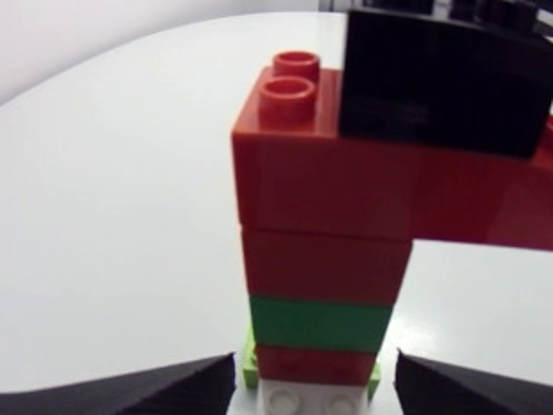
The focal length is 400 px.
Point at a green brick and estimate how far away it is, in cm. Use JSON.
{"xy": [297, 324], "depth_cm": 9.6}
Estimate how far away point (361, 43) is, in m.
0.050
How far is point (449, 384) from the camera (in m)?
0.082
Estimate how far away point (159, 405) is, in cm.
7.6
